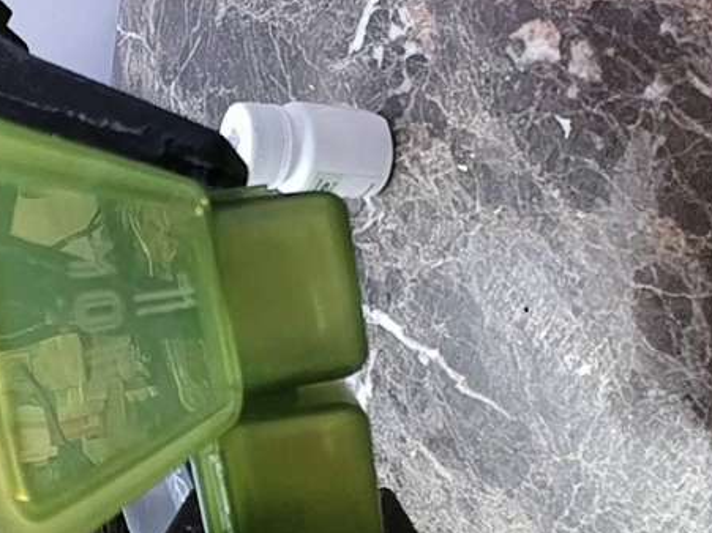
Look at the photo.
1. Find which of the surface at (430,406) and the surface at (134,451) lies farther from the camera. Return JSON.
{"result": "surface at (430,406)"}
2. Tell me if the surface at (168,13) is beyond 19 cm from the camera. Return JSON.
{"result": true}
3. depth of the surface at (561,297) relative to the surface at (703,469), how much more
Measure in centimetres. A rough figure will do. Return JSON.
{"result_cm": 3}
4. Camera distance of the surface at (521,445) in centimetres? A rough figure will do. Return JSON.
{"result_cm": 14}
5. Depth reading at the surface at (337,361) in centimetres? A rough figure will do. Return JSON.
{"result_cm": 7}
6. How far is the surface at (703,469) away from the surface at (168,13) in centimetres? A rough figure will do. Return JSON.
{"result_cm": 40}
